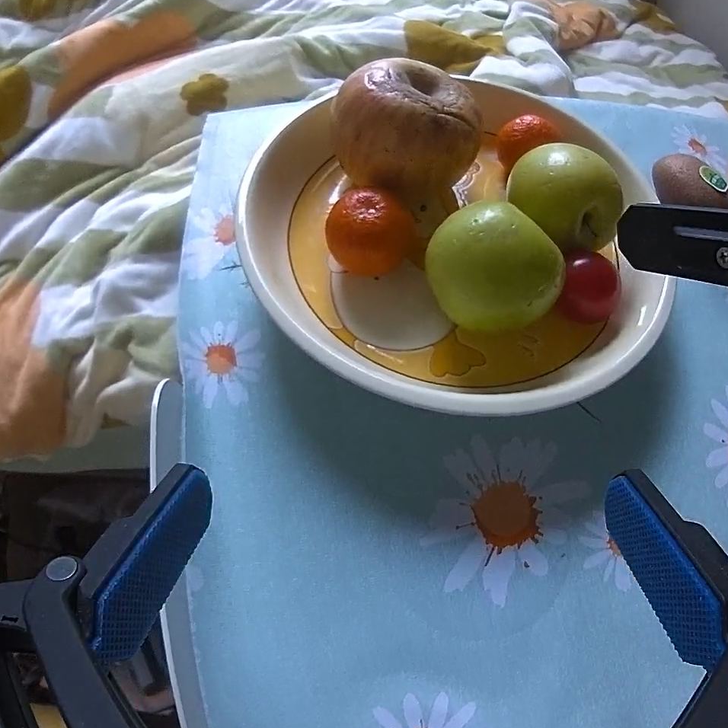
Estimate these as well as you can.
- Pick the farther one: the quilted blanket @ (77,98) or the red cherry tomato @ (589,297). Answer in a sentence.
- Checking the quilted blanket @ (77,98) against the red cherry tomato @ (589,297), the farther from the camera turns out to be the quilted blanket.
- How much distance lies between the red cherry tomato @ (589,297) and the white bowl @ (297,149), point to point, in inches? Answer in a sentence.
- The red cherry tomato @ (589,297) and the white bowl @ (297,149) are 6.1 in apart.
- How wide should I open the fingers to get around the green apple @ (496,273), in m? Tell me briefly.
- For the green apple @ (496,273), the width is 0.049 m.
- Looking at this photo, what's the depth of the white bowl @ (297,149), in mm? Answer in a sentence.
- The white bowl @ (297,149) has a depth from the camera of 218 mm.
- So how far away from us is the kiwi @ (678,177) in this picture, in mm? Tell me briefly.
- The kiwi @ (678,177) is at a depth of 234 mm.
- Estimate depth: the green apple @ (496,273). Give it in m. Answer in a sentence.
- The green apple @ (496,273) appears at a camera distance of 0.156 m.
